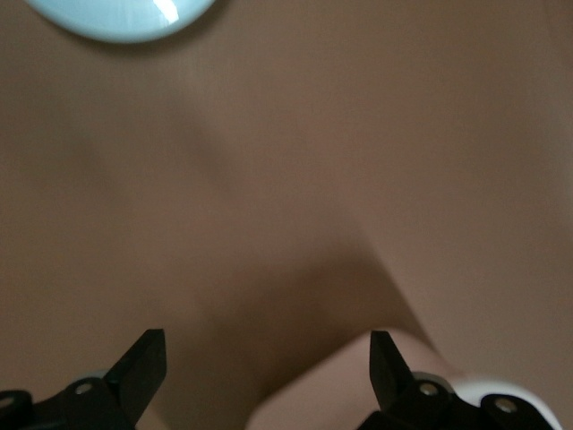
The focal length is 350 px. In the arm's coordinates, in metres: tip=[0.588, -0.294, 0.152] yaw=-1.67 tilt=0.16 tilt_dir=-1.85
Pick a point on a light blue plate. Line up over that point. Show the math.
Light blue plate: pixel (124, 21)
Going straight down, the gripper lands at: (251, 267)
Offset right in the picture ≈ -0.093 m
Offset up in the picture ≈ 0.206 m
Picture right, in the arm's axes = (cos(yaw), sin(yaw)) = (cos(-1.67), sin(-1.67)) = (-0.099, -0.995)
Picture up, in the arm's axes = (-sin(yaw), cos(yaw)) = (0.995, -0.099)
Move = offset right × picture right + offset up × picture up = -0.093 × (-0.099, -0.995) + 0.206 × (0.995, -0.099) = (0.214, 0.072) m
Goal = tip + move = (0.588, -0.294) + (0.214, 0.072) = (0.802, -0.222) m
Distance to move = √(0.214² + 0.072²) = 0.226 m
Lined up before moving (within 0.02 m)? 0.226 ≥ 0.02, so no
